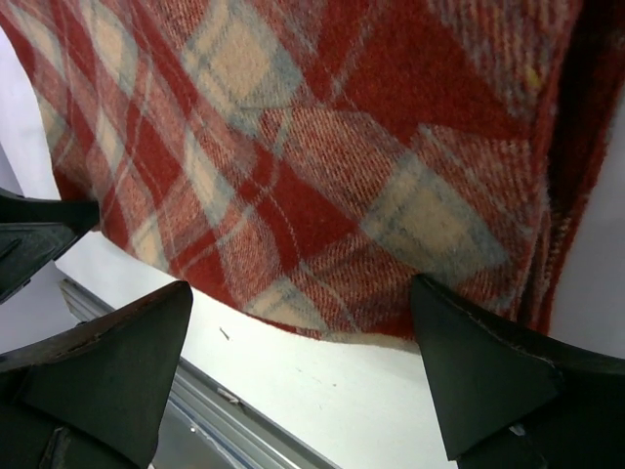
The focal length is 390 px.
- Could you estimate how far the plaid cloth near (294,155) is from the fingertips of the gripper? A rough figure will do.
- 5 cm
